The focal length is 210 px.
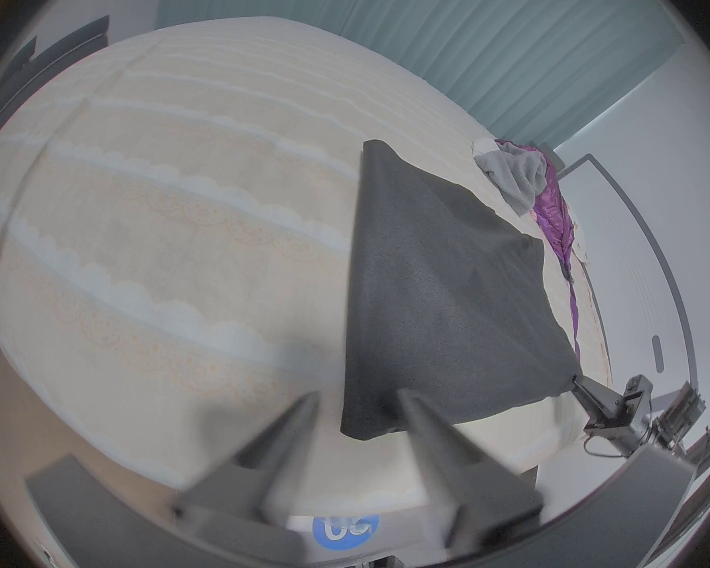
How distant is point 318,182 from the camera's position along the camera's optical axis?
0.15 metres

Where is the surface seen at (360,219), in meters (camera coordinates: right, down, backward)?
(0.003, -0.044, -0.139)

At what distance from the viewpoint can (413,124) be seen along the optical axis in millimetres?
290

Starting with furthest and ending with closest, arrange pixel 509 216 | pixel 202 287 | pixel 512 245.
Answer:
pixel 509 216 > pixel 512 245 > pixel 202 287

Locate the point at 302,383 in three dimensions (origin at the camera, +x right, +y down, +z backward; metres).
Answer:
(-0.025, 0.046, -0.090)

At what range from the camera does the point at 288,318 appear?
100mm

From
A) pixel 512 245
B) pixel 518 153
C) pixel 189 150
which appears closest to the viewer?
pixel 189 150

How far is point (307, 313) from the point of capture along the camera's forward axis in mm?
105

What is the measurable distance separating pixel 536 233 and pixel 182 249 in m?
0.63

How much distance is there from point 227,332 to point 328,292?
0.180 feet

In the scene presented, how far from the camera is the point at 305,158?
5.92 inches

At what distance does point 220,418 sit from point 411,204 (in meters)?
0.18

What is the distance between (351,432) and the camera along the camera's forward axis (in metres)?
0.09

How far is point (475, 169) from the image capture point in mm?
338

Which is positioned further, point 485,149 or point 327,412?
point 485,149

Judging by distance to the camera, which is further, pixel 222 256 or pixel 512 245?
pixel 512 245

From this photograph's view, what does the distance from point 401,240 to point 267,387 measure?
121 mm

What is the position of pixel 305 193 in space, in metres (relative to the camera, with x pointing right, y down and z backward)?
(-0.034, -0.063, -0.136)

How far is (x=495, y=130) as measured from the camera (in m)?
1.15

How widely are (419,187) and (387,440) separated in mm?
194

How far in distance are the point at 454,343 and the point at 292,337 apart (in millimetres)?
108

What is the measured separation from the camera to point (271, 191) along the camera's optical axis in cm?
12.6

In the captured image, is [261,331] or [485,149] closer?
[261,331]
